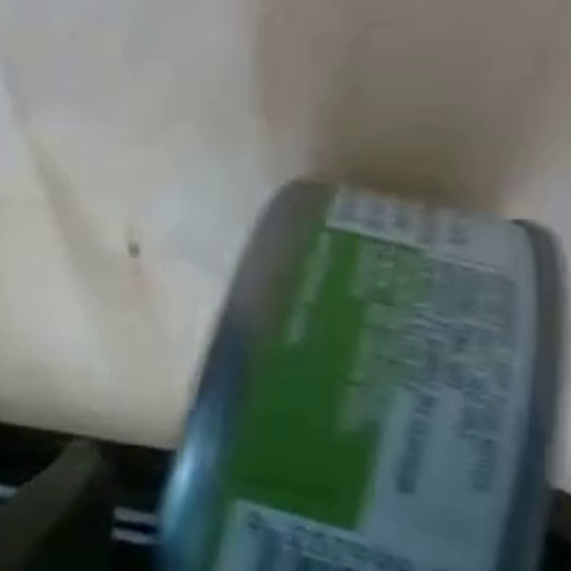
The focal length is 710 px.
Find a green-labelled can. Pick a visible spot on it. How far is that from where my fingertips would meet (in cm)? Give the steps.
Where the fingertips would meet: at (269, 479), depth: about 11.0 cm
Green-labelled can: at (374, 480), depth: about 6.8 cm
Ahead = object depth - fingertip depth = 6.8 - 11.0 = -4.2 cm
Right of the fingertips: about 0.6 cm
Down from the fingertips: about -0.7 cm
Straight-line distance = sqrt(ahead^2 + right^2 + down^2) = sqrt((-4.2)^2 + 0.6^2 + (-0.7)^2) = 4.3 cm
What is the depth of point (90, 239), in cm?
14.2
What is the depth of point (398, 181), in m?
0.113
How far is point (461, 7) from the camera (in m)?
0.090
